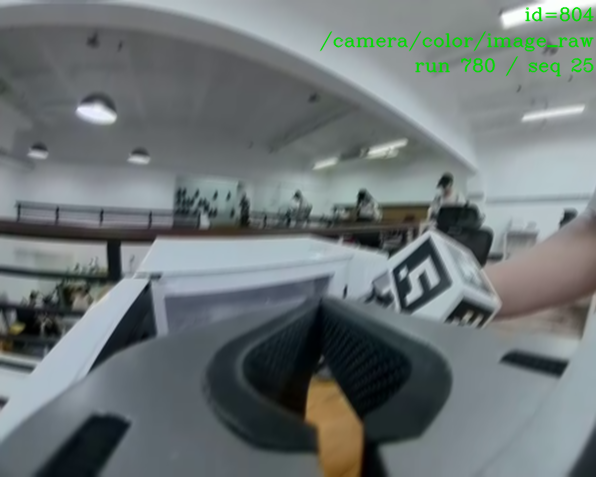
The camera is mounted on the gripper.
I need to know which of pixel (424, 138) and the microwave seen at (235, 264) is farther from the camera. pixel (424, 138)
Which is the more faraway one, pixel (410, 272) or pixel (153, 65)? pixel (153, 65)
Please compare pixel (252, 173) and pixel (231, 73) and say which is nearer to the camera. pixel (231, 73)
